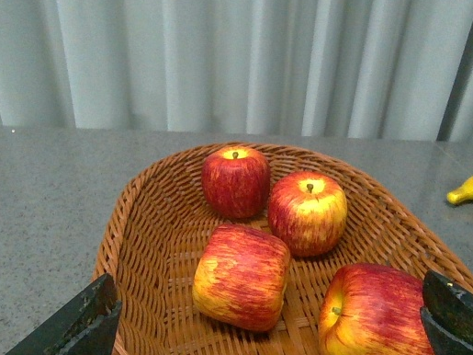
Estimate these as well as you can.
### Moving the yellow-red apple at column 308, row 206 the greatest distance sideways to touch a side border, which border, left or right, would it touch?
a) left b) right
a

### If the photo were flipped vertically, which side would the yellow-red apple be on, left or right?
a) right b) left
a

